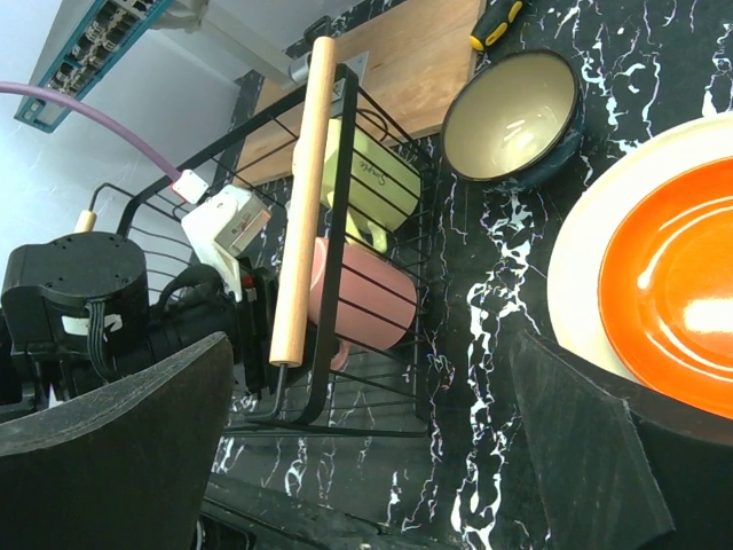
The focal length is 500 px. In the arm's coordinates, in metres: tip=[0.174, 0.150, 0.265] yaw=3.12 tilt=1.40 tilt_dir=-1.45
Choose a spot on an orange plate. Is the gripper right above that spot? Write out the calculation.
Orange plate: pixel (731, 277)
Going straight down, the gripper lands at: (632, 444)
Error right in the image ≈ 0.085 m
Error up in the image ≈ 0.080 m
Image right, in the arm's axes = (cos(yaw), sin(yaw)) = (cos(3.12), sin(3.12)) = (-1.000, 0.022)
Image up, in the arm's axes = (-sin(yaw), cos(yaw)) = (-0.022, -1.000)
Move = error right * image right + error up * image up = 0.085 * (-1.000, 0.022) + 0.080 * (-0.022, -1.000) = (-0.087, -0.078) m
New position = tip + move = (0.174, 0.150) + (-0.087, -0.078) = (0.087, 0.072) m
Length of the move = sqrt((-0.087)^2 + (-0.078)^2) = 0.117 m
Lined up (within 0.02 m)? 0.117 >= 0.02, so no
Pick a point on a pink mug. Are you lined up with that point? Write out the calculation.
Pink mug: pixel (377, 287)
Going straight down, the gripper lands at: (632, 444)
Error right in the image ≈ -0.146 m
Error up in the image ≈ 0.132 m
Image right, in the arm's axes = (cos(yaw), sin(yaw)) = (cos(3.12), sin(3.12)) = (-1.000, 0.022)
Image up, in the arm's axes = (-sin(yaw), cos(yaw)) = (-0.022, -1.000)
Move = error right * image right + error up * image up = -0.146 * (-1.000, 0.022) + 0.132 * (-0.022, -1.000) = (0.143, -0.135) m
New position = tip + move = (0.174, 0.150) + (0.143, -0.135) = (0.317, 0.015) m
Length of the move = sqrt(0.143^2 + (-0.135)^2) = 0.197 m
Lined up (within 0.02 m)? 0.197 >= 0.02, so no
